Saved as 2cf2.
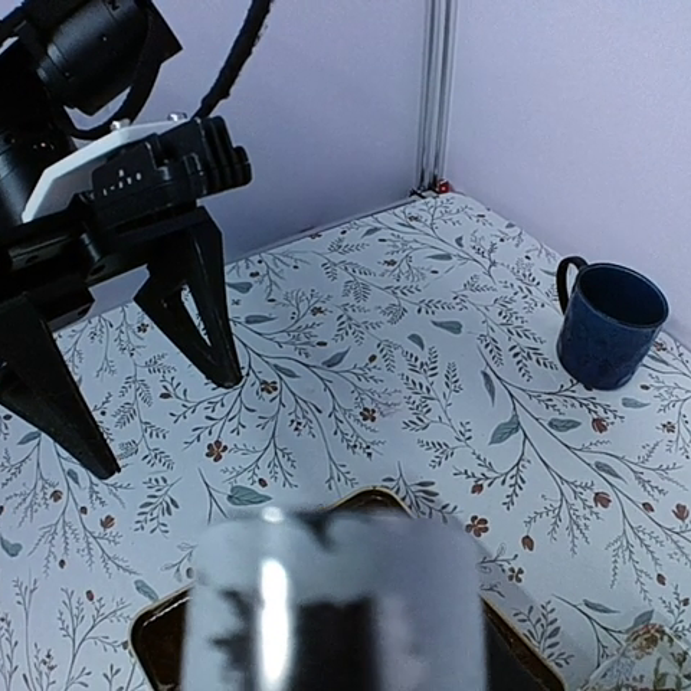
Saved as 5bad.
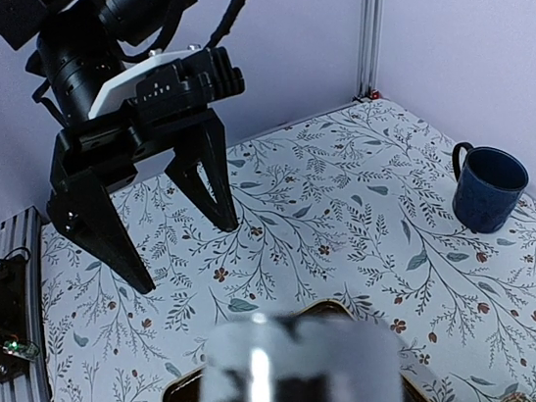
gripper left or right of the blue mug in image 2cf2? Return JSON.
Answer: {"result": "left"}
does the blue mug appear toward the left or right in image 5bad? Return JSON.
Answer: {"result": "right"}
